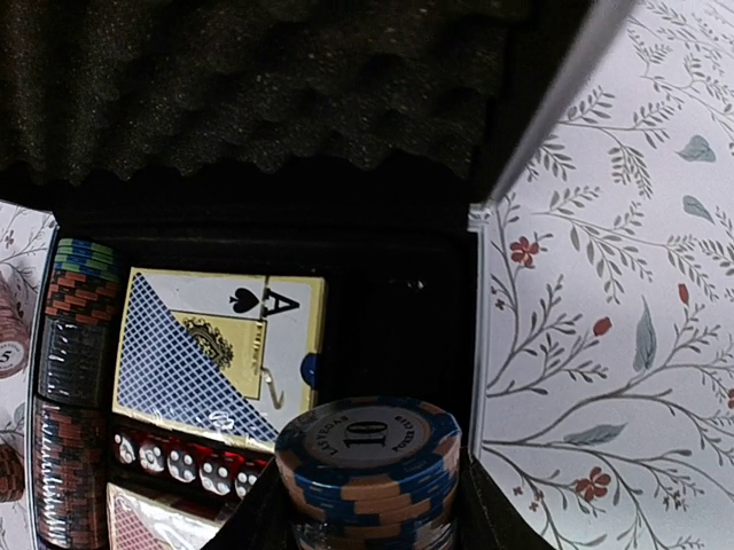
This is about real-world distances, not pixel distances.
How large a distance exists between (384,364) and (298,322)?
3.5 cm

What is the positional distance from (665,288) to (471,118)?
5.28 inches

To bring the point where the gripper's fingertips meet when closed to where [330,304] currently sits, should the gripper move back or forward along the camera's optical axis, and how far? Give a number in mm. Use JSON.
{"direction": "forward", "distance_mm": 41}

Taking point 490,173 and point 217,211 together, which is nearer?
point 490,173

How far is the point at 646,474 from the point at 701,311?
8.0 cm

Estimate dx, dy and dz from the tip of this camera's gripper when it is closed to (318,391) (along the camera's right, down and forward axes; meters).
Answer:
(-0.019, -0.012, 0.034)

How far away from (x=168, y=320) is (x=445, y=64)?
13.2 centimetres

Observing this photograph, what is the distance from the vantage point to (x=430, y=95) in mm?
78

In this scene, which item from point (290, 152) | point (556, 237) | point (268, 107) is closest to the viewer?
point (268, 107)

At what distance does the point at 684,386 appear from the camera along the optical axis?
0.132 m

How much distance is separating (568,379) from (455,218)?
83 millimetres

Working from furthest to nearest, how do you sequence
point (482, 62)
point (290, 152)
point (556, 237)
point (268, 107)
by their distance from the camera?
point (556, 237) → point (290, 152) → point (268, 107) → point (482, 62)

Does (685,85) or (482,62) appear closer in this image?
(482,62)

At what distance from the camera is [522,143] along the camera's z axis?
2.71 inches

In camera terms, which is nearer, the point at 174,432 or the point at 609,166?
the point at 174,432

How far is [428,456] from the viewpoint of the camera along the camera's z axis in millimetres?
71

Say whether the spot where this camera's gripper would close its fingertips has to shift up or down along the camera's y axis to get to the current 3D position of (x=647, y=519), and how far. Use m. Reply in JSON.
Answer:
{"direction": "down", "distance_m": 0.058}

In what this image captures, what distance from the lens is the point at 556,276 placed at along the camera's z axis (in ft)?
0.500

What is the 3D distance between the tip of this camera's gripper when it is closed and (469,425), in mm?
37

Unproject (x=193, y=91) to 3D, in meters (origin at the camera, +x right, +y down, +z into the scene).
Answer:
(-0.041, -0.042, 0.078)

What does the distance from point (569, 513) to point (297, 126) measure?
176 mm

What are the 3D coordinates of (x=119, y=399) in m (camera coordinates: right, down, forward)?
(-0.104, 0.053, 0.134)

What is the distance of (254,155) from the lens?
0.397 feet

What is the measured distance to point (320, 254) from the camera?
5.06 inches

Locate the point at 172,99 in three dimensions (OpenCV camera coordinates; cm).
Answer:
(-4.9, -4.3, 8.2)

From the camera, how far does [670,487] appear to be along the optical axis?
121 millimetres

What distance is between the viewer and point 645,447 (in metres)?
0.129
